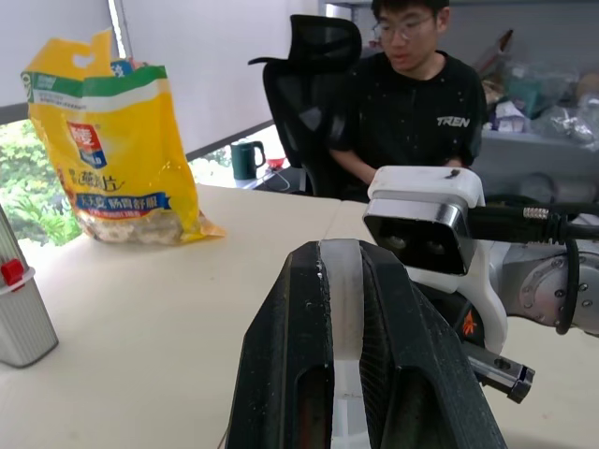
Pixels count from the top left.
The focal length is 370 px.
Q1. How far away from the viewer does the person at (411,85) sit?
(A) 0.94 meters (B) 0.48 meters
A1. (A) 0.94 meters

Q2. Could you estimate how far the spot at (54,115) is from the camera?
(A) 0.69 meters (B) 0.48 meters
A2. (B) 0.48 meters

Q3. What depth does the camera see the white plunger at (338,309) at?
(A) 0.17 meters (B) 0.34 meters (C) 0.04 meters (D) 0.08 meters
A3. (D) 0.08 meters

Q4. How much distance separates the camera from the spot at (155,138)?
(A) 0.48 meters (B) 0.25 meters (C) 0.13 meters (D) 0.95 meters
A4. (A) 0.48 meters

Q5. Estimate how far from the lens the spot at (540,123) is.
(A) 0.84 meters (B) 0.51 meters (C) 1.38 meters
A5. (C) 1.38 meters

